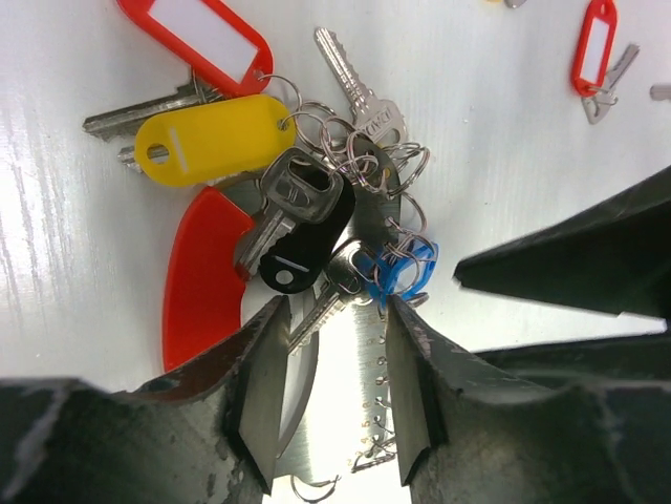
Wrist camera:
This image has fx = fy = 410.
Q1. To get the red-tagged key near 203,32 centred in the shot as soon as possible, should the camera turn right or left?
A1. Left

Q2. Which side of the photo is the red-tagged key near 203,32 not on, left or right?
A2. Right

